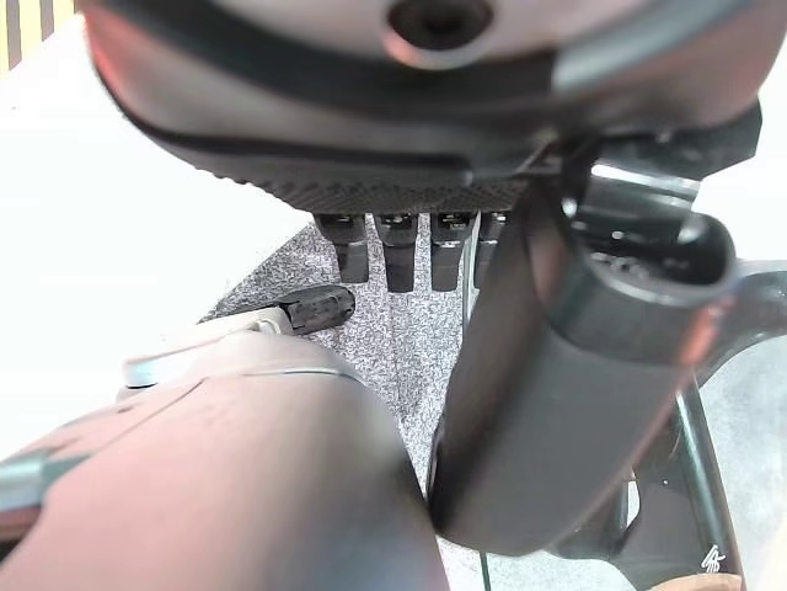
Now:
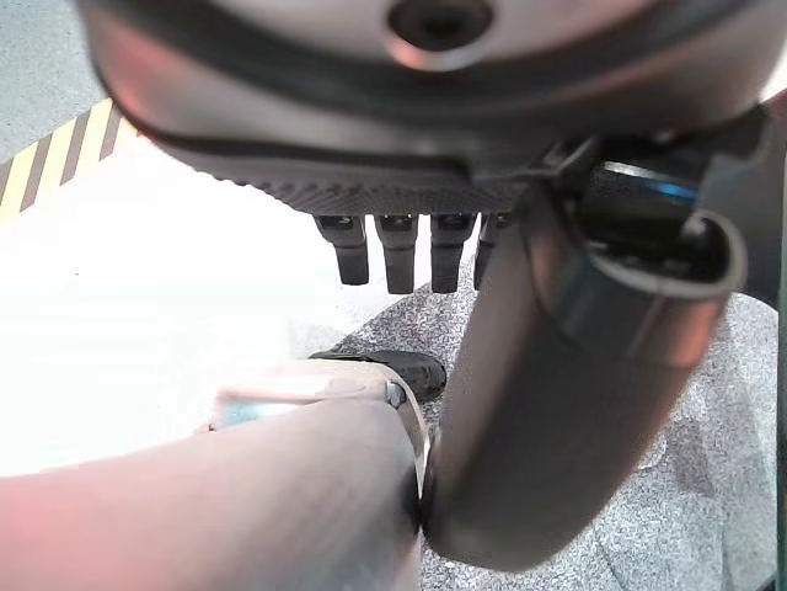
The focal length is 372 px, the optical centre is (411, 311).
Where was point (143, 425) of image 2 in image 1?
[38, 415]
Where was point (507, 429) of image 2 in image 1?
on the gripper
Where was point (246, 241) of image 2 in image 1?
[91, 225]
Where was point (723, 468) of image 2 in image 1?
hidden
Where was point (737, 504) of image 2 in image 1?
hidden
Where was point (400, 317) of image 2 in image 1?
[268, 276]
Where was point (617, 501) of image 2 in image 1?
hidden
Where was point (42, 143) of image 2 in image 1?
out of view
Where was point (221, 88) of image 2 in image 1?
on the gripper
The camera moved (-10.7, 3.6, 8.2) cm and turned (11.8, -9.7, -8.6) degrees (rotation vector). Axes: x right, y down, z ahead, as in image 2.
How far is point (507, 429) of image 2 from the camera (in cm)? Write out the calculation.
Same point in image 1: it moves with the camera, so can't triangulate
Depth ≈ 7.6 cm
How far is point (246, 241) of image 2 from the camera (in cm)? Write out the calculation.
Same point in image 1: (91, 225)
Lens distortion: small
Without the rotation = (91, 225) rotated by (-11.8, 9.7, 8.6) degrees = (204, 272)
Disparity in x = 204 − 246 = -42 px
Pixels from centre = 204 − 411 = -207 px
Depth = (focal length × move right − pixels from centre × move ahead) ÷ disparity = (372 × (-10.7) − (-207) × 8.2) ÷ (-42) = (-3980.4 − (-1697.4)) ÷ (-42) = -2283 ÷ (-42) = 54.4 cm
